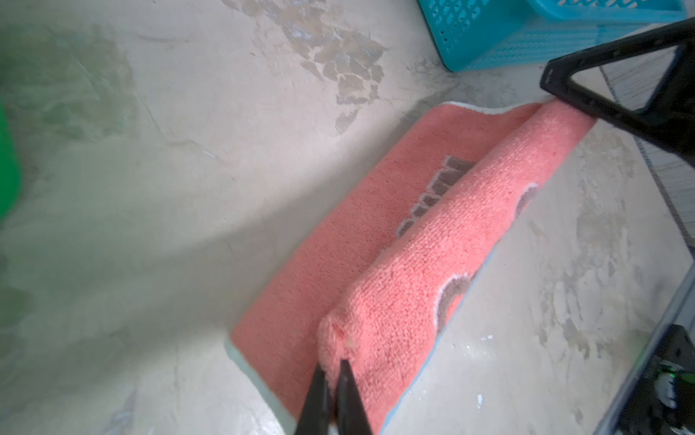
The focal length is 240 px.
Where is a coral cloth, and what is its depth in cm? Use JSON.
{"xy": [377, 310], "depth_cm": 10.7}
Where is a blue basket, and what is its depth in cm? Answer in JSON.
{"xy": [486, 33], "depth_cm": 23.1}
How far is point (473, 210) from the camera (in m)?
0.14
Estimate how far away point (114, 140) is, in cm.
16.2
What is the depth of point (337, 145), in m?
0.22
